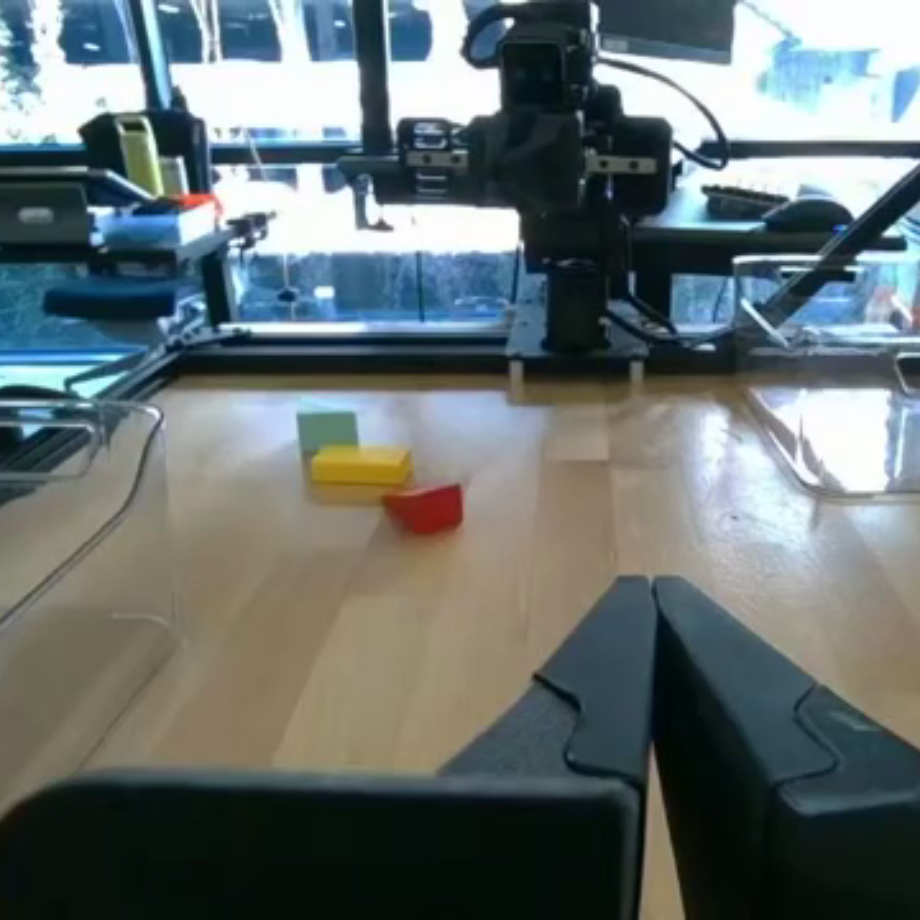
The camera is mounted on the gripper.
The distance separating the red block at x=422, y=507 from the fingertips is 39.6 cm.
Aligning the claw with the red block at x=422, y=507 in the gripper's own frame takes 9.6 cm left and 13.6 cm down.
